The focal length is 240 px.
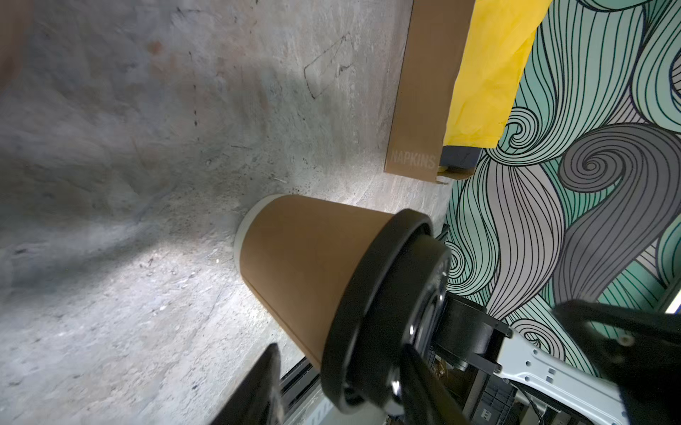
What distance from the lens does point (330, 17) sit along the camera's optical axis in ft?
0.502

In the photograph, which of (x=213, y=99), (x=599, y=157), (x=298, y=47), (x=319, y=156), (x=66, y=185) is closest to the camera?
(x=66, y=185)

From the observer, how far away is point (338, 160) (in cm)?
19.9

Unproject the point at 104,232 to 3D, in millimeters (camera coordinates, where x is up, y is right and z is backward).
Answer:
(-5, -92, -95)

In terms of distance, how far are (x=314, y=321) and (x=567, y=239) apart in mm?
670

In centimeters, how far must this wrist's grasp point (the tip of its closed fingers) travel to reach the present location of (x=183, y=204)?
9.5

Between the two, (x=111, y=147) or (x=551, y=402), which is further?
(x=551, y=402)

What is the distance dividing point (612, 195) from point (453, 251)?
0.319m

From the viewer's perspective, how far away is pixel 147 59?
0.299 ft

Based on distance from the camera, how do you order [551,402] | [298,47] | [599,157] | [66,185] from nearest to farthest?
[66,185]
[298,47]
[551,402]
[599,157]

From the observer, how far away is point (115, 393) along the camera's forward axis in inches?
4.47

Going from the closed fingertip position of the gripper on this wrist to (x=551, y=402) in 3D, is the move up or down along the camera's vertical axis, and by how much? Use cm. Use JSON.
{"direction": "down", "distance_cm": 17.2}

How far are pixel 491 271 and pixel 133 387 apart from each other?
714mm

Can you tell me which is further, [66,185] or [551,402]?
[551,402]

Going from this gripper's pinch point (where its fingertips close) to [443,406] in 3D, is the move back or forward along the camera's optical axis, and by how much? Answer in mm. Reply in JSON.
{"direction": "back", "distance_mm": 30}

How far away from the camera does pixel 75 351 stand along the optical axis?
0.098m

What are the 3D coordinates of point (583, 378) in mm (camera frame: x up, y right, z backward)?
(-178, 297, -284)

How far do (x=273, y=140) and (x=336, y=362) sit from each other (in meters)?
0.116

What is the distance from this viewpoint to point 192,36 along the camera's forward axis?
0.329 feet

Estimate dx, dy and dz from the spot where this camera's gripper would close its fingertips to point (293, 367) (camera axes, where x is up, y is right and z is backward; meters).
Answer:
(-0.084, -0.040, -0.137)

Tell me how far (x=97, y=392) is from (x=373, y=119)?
9.61 inches

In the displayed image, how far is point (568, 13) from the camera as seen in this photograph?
1.465 feet

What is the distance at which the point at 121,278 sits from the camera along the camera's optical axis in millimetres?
104

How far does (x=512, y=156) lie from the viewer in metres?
0.543

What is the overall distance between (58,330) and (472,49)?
1.183 ft

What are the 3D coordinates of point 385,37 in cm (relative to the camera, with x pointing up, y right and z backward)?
(14.5, 4.3, -20.3)

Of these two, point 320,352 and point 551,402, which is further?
point 551,402
